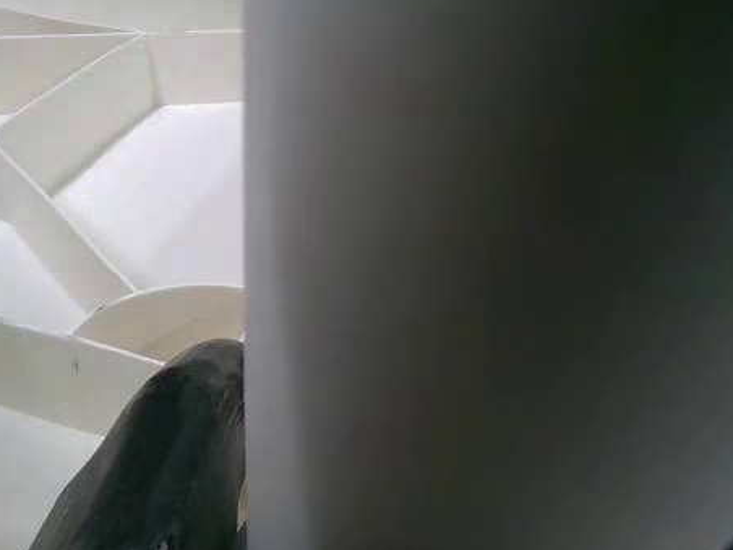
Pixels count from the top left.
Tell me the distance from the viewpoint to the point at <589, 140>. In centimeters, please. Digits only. 4.7
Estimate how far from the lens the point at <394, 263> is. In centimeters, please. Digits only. 5.3
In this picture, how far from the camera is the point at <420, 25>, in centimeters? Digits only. 4.8
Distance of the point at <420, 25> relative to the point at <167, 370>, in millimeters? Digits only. 47
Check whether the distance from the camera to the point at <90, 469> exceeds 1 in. Yes.
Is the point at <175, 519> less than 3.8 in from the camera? Yes.
